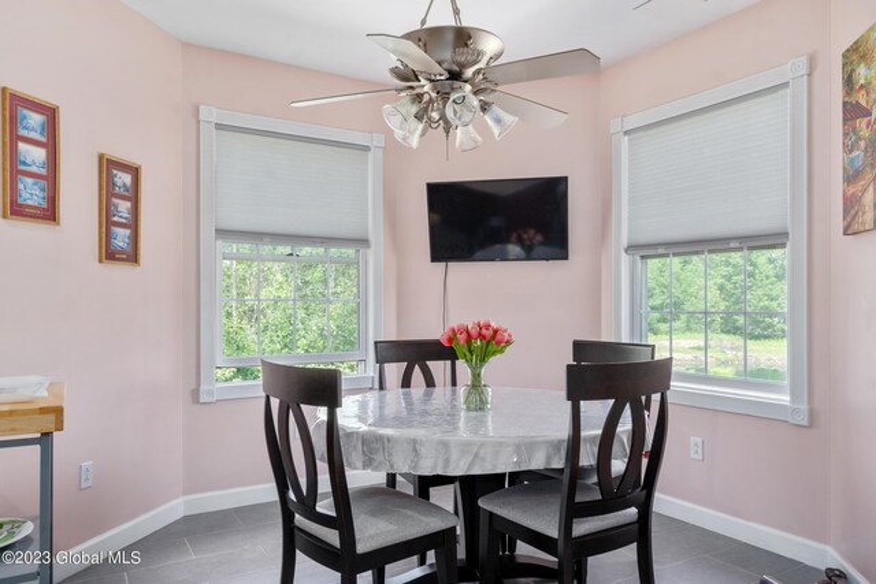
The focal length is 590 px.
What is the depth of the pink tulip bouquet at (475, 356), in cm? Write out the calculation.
Edge pixels: (476, 320), (476, 411)
Real span ~ 35.2 cm
Span in the image = 411 - 320 = 91 px
Depth = focal length * real span / span in the image = 590 * 35.2 / 91 = 228.2 cm
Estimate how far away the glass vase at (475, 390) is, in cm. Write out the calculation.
Edge pixels: (477, 363), (477, 411)
Real span ~ 18.8 cm
Span in the image = 411 - 363 = 48 px
Depth = focal length * real span / span in the image = 590 * 18.8 / 48 = 231.1 cm
